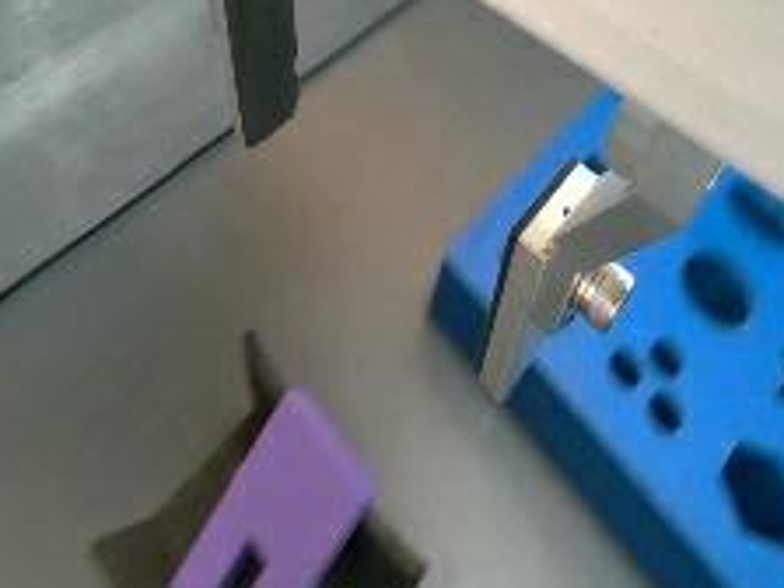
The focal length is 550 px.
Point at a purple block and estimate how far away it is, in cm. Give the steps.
Location: (302, 488)
Opposite edges: (215, 515), (319, 579)
Size in the image = √((319 − 215)² + (579 − 515)²) = 122 px
Physical size ≈ 5.6 cm
Distance = focal length × physical size / size in the image = 550 × 5.6 / 122 = 25.2 cm
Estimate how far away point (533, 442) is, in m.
0.338
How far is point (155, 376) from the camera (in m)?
0.337
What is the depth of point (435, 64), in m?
0.462
